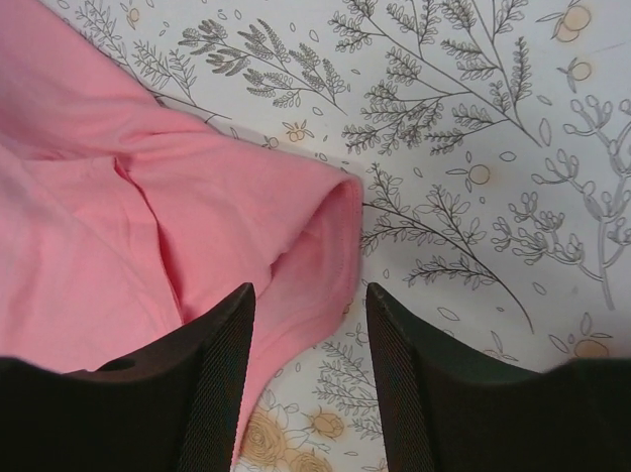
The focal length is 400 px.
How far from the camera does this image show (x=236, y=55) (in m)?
0.22

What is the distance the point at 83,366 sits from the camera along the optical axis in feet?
1.07

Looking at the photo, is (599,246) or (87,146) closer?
(599,246)

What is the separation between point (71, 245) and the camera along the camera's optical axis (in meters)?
0.30

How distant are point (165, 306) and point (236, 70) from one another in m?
0.15

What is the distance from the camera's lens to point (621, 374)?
33 mm

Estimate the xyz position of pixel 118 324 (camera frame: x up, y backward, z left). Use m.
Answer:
(-0.067, -0.298, 0.149)

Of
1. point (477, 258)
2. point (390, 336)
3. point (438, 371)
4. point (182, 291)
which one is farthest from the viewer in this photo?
point (182, 291)

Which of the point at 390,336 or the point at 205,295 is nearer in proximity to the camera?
the point at 390,336

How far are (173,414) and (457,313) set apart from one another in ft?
0.54

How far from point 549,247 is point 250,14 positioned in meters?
0.19

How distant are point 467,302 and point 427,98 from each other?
0.10 metres

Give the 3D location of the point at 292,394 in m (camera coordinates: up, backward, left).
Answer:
(-0.099, -0.246, 0.014)

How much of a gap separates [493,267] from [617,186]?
0.06 meters

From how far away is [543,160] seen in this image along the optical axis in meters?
0.17

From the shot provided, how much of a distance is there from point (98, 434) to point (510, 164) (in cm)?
18.0

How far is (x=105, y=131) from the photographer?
0.26 m

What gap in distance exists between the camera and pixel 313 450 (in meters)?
0.25

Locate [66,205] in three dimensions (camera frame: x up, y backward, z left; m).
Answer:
(0.021, -0.262, 0.167)

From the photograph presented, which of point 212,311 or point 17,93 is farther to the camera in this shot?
point 17,93

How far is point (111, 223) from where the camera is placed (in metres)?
0.26

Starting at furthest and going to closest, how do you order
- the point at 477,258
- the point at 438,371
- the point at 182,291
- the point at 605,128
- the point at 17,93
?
1. the point at 17,93
2. the point at 182,291
3. the point at 477,258
4. the point at 605,128
5. the point at 438,371

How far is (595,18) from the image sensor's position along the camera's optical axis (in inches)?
6.12
